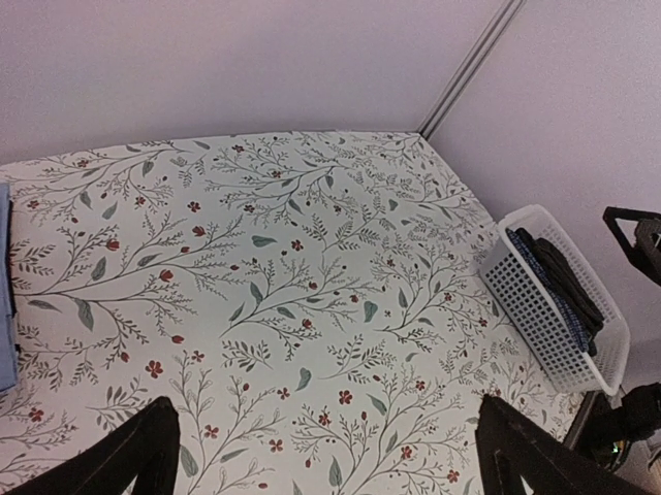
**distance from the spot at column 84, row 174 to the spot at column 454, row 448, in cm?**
Somewhere around 57.9 centimetres.

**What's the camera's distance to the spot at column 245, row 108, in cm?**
That's 53.2 centimetres.

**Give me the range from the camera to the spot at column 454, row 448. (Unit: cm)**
Close to 35.6 centimetres.

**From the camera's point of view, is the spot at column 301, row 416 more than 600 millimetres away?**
Nope.

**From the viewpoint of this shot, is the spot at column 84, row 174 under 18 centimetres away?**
Nope.

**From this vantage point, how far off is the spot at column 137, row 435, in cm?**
The camera is 6.9 centimetres from the spot at column 137, row 435.

